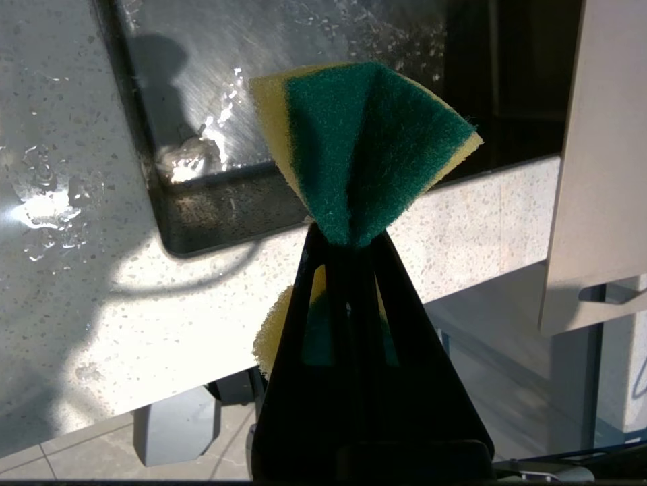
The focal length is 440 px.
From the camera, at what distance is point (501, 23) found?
1.984ft

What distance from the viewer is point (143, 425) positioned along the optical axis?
97.6cm

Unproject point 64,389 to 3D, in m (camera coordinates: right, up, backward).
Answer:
(-0.178, -0.101, -0.289)

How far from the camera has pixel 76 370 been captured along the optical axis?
11.39 inches

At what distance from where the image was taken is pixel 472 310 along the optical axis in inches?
33.15

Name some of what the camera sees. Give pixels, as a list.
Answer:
- yellow-and-green sponge (367, 149)

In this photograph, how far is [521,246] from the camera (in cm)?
42.6

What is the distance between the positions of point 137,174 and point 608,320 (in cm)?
59.1

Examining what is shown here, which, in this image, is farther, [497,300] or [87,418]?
[497,300]

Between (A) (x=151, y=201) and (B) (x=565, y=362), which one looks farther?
(B) (x=565, y=362)

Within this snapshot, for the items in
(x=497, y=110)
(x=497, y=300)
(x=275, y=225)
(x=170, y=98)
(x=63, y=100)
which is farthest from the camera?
(x=497, y=300)

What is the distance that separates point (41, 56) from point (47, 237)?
106 mm

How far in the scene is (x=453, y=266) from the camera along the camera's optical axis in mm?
397

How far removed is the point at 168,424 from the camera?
99.0 cm

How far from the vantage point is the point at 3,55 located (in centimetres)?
23.6

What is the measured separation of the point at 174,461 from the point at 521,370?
78.5cm

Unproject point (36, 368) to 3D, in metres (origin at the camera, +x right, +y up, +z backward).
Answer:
(-0.191, -0.084, -0.279)

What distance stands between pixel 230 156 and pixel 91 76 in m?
0.25
